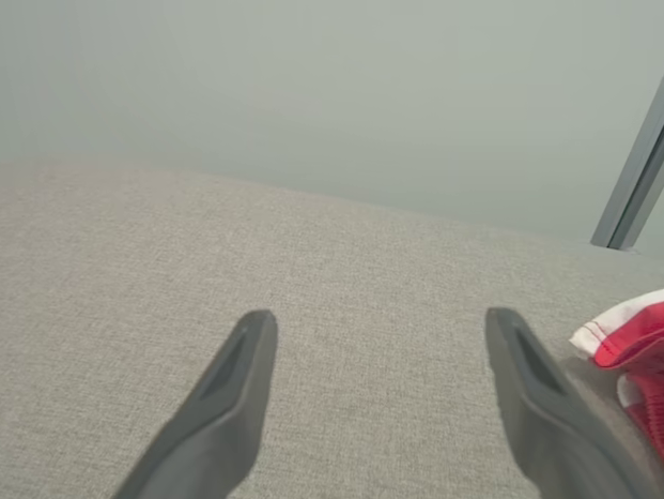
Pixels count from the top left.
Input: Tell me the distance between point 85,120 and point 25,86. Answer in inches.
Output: about 3.2 in
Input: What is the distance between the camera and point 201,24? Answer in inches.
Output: about 26.2 in
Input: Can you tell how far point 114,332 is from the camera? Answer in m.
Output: about 0.269 m
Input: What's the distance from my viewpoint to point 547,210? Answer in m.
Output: about 0.713 m
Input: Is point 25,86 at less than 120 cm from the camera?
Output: yes
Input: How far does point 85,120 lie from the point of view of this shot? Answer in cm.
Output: about 74.3 cm
